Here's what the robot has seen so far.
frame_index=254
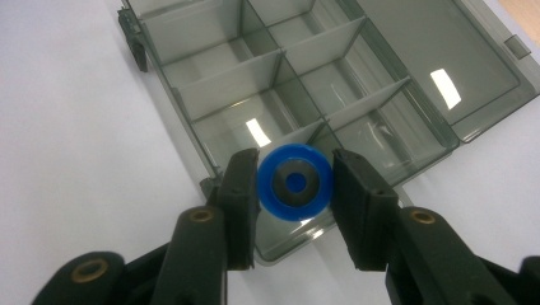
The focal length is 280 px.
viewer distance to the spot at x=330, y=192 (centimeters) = 8.8
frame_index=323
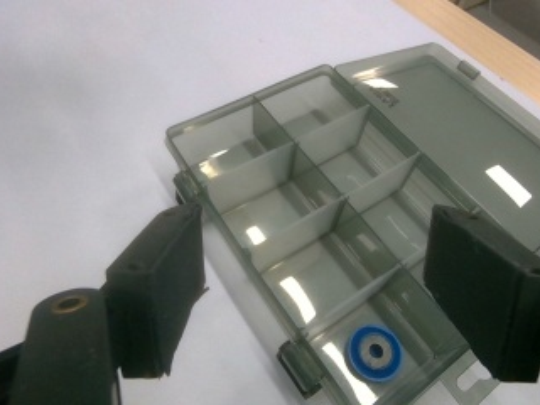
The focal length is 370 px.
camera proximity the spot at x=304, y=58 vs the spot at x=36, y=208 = spot at x=36, y=208
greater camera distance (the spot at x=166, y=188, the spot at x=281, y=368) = spot at x=166, y=188
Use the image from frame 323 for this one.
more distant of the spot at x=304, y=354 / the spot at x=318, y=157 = spot at x=318, y=157
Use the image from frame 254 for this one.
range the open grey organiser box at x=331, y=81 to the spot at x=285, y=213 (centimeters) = 14.2
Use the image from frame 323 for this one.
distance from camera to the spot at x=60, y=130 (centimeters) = 27.5
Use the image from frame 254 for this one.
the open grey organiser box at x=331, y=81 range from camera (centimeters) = 20.3
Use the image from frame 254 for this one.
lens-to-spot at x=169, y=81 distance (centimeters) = 18.8
